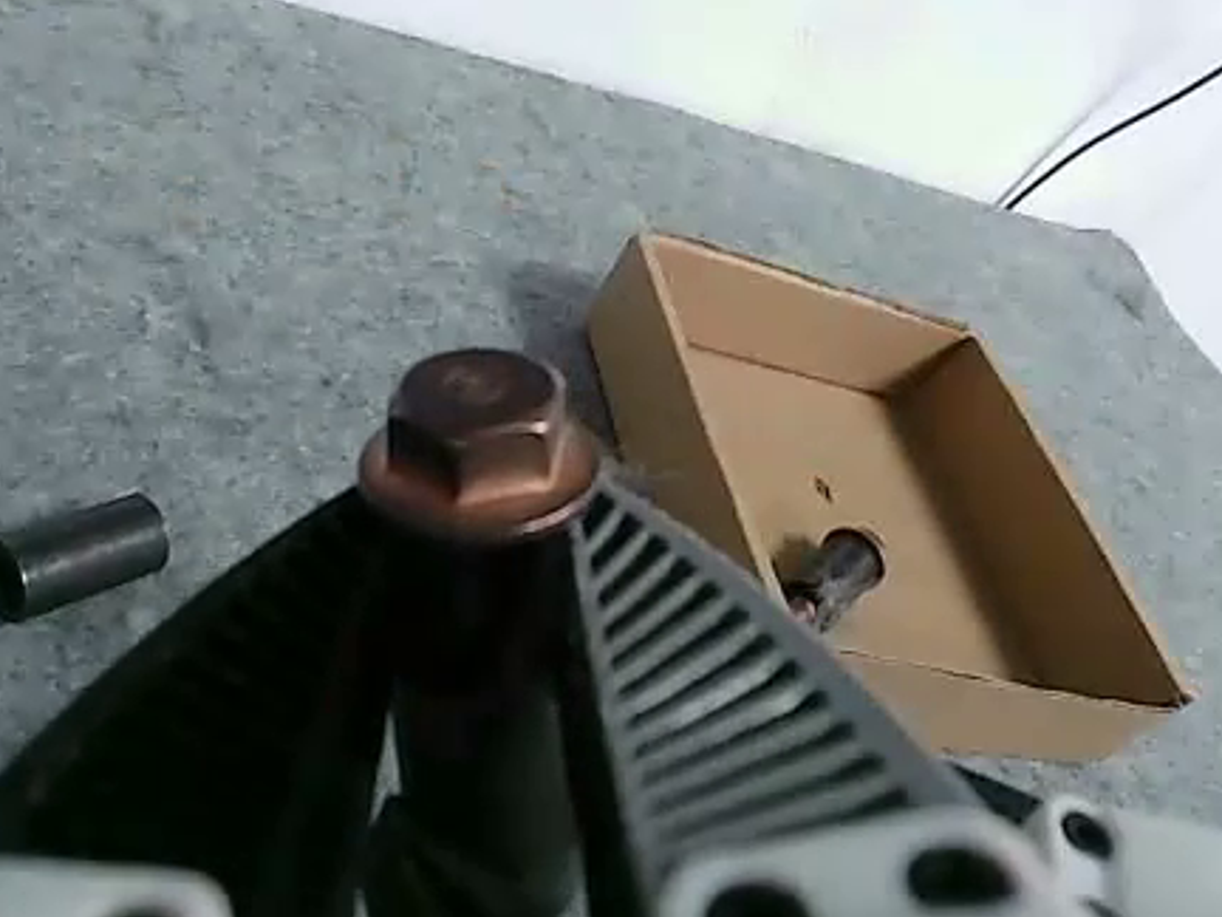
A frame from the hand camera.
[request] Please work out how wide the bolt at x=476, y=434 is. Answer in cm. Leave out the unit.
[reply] 1.8
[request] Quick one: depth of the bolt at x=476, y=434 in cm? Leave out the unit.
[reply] 10.7
